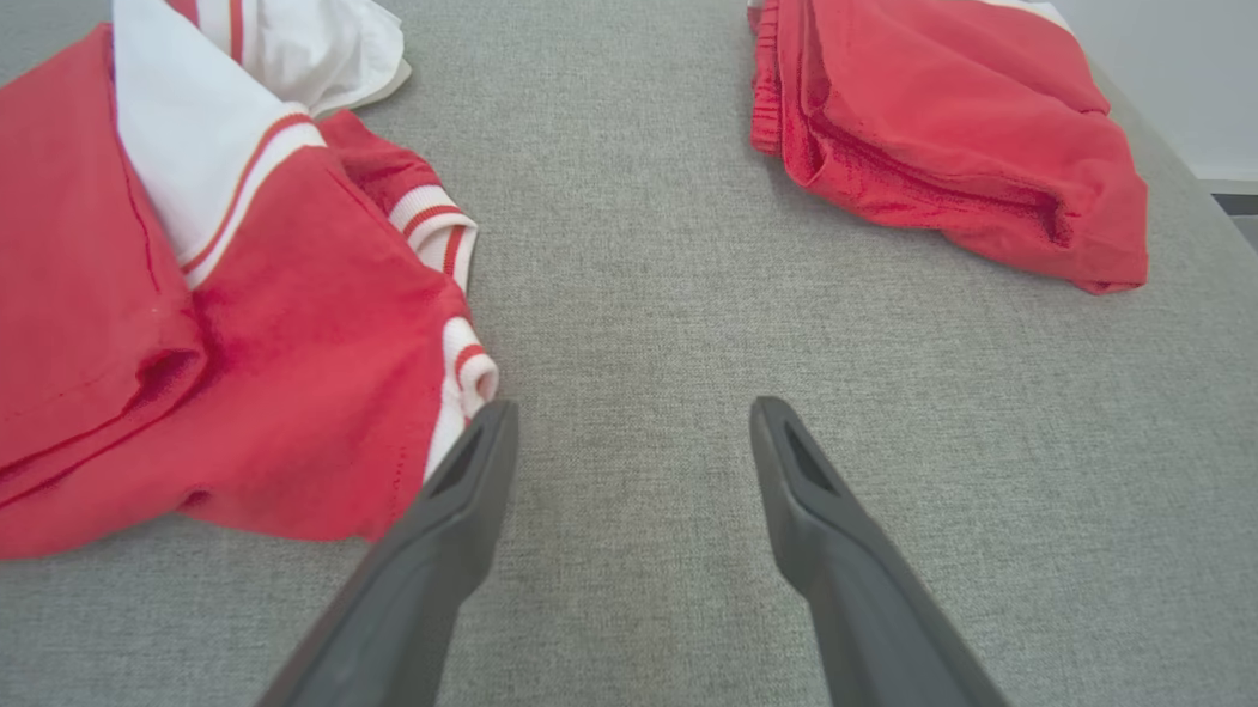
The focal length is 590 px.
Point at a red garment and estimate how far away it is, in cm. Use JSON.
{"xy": [931, 108], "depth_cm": 20.9}
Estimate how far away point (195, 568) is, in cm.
14.7
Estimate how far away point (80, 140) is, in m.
0.163
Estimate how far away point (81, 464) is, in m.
0.140
